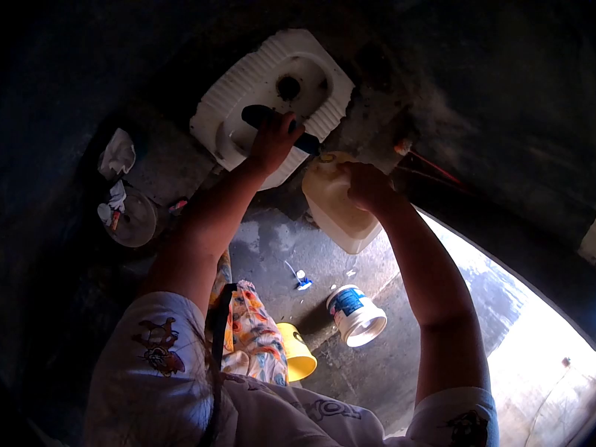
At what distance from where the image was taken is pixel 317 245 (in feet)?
4.007

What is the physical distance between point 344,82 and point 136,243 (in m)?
0.982

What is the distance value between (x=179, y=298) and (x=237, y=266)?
96.0 cm

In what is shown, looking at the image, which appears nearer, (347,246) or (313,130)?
(347,246)

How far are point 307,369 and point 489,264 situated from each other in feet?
4.716

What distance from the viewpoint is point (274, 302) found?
1.308 metres

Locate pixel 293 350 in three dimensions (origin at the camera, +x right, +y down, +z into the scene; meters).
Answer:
(-0.034, 0.763, 1.220)

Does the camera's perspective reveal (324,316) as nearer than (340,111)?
No

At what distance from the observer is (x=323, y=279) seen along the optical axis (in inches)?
53.67

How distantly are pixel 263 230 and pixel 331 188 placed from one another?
2.374ft

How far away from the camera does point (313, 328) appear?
156.7cm

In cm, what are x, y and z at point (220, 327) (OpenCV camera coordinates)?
(-16.4, 22.0, 42.6)

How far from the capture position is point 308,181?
0.439m

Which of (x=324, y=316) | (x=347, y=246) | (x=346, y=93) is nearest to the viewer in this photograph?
(x=347, y=246)

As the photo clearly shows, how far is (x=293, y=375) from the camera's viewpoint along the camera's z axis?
1311 mm

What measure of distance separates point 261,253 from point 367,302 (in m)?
0.735

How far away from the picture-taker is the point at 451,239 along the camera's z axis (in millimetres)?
1478

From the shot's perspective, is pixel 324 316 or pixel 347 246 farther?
pixel 324 316

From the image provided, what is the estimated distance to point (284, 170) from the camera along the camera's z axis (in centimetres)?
83.1

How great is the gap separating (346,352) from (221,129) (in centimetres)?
167.5

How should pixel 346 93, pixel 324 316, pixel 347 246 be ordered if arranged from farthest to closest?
pixel 324 316, pixel 346 93, pixel 347 246

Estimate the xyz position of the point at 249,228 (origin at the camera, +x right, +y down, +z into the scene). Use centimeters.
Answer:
(-22.6, 2.5, 105.0)

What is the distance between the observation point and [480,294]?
1.079 m
